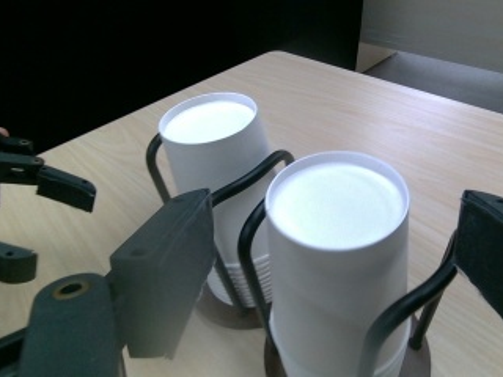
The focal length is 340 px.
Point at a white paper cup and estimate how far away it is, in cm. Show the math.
Location: (338, 192)
Edge pixels: (272, 264), (406, 264)
Apparent size = 406 - 272 = 134 px
Actual size ≈ 5.4 cm
Depth = focal length * actual size / apparent size = 340 * 5.4 / 134 = 13.7 cm
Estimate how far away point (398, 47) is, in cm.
175.1
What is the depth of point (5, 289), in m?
0.30
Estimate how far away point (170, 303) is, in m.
0.07
